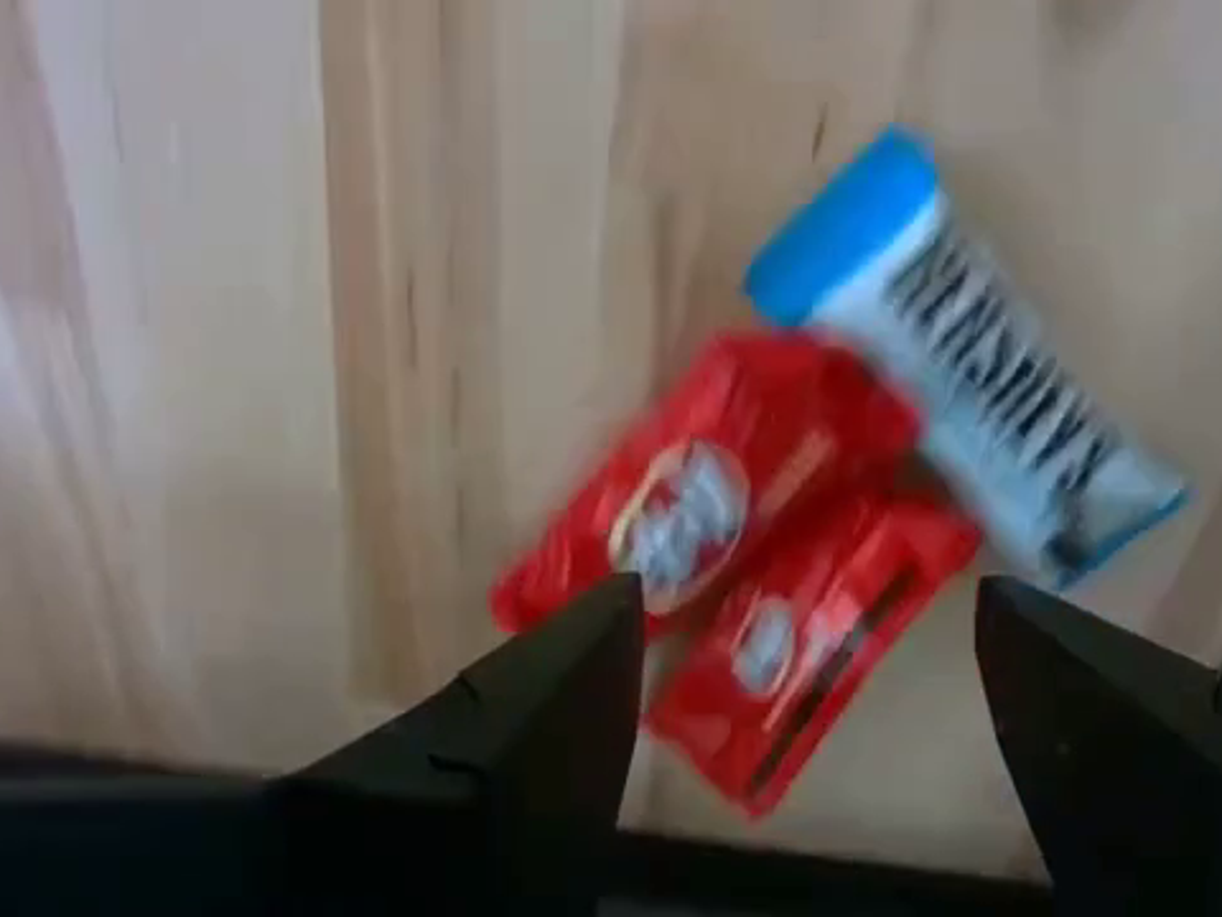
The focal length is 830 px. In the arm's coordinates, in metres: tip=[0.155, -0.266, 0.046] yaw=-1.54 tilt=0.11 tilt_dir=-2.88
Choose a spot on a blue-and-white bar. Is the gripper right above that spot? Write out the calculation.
Blue-and-white bar: pixel (986, 383)
Spot straight below the gripper: (795, 499)
Error right in the image ≈ 0.032 m
Error up in the image ≈ 0.018 m
Image right, in the arm's axes = (cos(yaw), sin(yaw)) = (cos(-1.54), sin(-1.54)) = (0.031, -1.000)
Image up, in the arm's axes = (-sin(yaw), cos(yaw)) = (1.000, 0.031)
Move = error right * image right + error up * image up = 0.032 * (0.031, -1.000) + 0.018 * (1.000, 0.031) = (0.019, -0.031) m
Goal = tip + move = (0.155, -0.266) + (0.019, -0.031) = (0.174, -0.297) m
Distance to move = sqrt(0.019^2 + (-0.031)^2) = 0.036 m
Lined up (within 0.02 m)? 0.036 >= 0.02, so no
